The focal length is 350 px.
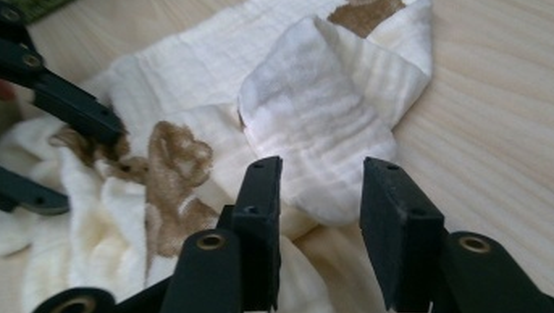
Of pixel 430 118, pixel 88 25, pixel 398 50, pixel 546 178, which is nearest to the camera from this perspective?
pixel 546 178

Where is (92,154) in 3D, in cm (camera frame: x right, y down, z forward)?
(-8.8, -0.1, 17.1)

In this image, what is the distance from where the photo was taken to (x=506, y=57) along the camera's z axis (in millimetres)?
165

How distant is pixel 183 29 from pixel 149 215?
5.76 inches

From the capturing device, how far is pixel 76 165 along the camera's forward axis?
161 millimetres

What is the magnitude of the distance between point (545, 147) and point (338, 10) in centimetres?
12.7

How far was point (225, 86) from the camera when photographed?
194 mm

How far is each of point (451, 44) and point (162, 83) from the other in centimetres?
15.9

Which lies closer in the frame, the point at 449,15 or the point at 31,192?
the point at 31,192

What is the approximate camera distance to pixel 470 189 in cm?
13.6

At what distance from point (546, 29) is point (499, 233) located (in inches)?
4.43

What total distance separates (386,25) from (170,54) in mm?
129

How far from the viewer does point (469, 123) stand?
0.151 meters

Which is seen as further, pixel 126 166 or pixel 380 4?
pixel 380 4

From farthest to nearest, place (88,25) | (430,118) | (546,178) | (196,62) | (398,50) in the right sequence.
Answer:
(88,25), (196,62), (398,50), (430,118), (546,178)

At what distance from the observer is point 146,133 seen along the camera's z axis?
0.182 metres

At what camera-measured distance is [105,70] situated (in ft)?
0.739

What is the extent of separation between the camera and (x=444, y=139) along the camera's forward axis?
150 millimetres

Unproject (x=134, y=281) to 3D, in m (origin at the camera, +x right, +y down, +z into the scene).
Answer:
(-0.050, 0.044, 0.124)

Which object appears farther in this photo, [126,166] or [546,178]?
[126,166]

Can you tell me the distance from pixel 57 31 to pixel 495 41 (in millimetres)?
288

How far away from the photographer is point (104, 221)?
15.0 centimetres

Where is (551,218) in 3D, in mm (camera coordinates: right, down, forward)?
(101, 23, 125)
